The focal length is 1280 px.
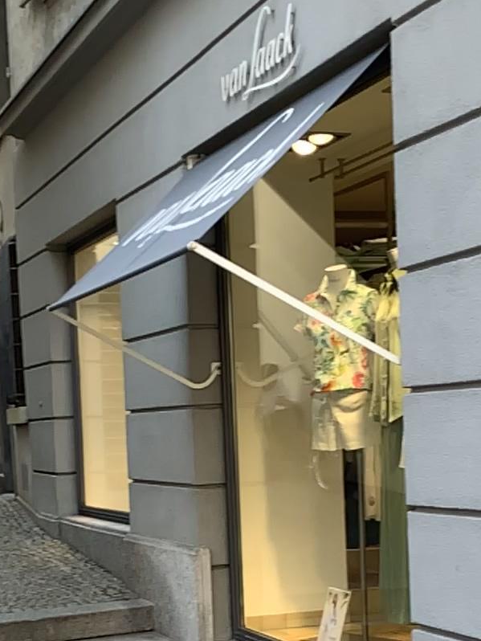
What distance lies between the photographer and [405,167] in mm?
4345

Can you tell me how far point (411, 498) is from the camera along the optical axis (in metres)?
4.30

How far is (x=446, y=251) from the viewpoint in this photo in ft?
13.5

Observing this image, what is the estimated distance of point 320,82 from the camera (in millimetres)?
5072
